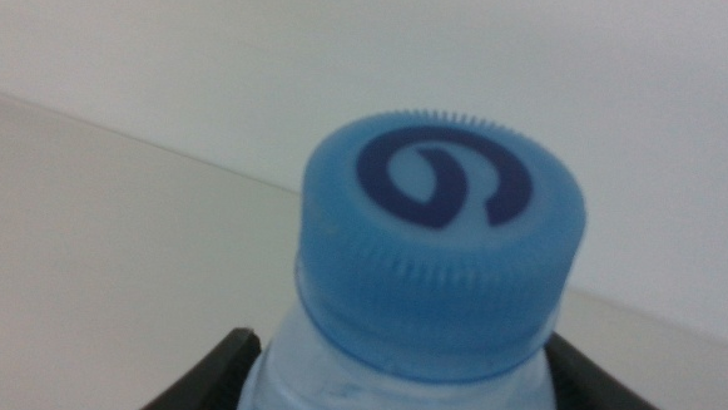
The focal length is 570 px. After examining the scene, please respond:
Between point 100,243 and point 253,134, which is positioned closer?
point 100,243

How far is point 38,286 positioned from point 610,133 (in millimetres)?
360

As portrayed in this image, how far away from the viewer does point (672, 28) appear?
0.289 meters

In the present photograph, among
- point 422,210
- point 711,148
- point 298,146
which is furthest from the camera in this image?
point 298,146

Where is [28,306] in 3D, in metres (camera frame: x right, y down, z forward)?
(-0.203, 0.061, 0.342)

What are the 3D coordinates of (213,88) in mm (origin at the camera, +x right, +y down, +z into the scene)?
(-116, -90, 438)

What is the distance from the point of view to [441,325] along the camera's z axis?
35.8 cm

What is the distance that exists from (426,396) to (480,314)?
0.069 metres

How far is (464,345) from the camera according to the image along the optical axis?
35.2 cm

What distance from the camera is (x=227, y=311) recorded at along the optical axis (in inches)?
14.28

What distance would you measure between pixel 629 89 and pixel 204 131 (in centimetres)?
31.7

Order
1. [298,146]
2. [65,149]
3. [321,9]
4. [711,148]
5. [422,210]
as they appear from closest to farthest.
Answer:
1. [711,148]
2. [321,9]
3. [422,210]
4. [298,146]
5. [65,149]

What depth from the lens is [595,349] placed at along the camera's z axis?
1.223 feet

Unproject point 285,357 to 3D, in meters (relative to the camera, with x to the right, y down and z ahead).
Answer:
(-0.045, 0.088, 0.325)

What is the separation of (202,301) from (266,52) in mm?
176

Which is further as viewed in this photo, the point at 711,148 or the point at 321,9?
the point at 321,9

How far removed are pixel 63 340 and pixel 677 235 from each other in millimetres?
372

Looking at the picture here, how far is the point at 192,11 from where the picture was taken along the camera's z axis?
0.406m

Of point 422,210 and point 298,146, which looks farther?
point 298,146

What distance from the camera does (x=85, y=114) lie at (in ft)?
1.697

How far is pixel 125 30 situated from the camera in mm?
443

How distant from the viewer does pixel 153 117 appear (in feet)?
1.590

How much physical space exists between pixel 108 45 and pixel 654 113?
402 millimetres
